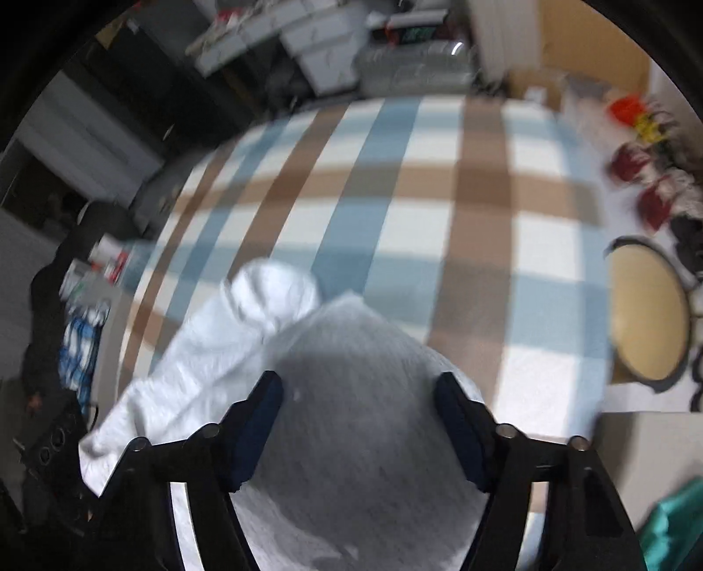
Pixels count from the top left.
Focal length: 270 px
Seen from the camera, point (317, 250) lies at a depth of 26.3 cm.
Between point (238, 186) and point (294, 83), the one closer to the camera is point (238, 186).
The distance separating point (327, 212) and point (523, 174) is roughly 20.7 cm.
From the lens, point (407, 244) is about 23.0 cm away.
